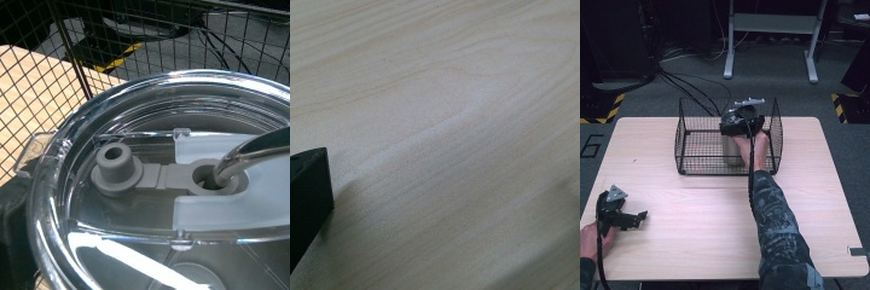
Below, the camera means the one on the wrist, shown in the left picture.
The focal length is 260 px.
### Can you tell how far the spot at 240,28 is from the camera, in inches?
59.8 inches.

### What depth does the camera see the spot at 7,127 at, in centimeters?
34.5 centimeters.

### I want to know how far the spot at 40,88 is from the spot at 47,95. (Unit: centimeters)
2.3 centimeters.

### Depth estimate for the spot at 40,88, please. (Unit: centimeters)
38.4 centimeters.

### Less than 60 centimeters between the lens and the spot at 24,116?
Yes.

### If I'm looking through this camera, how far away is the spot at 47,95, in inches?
14.6 inches.

